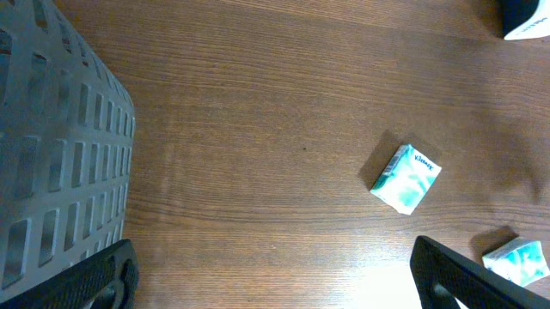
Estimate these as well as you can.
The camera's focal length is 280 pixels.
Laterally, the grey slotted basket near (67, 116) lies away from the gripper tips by 11.2 centimetres left.
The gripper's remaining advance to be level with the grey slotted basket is 7.2 centimetres.
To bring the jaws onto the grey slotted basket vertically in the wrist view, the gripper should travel 2.6 centimetres up.
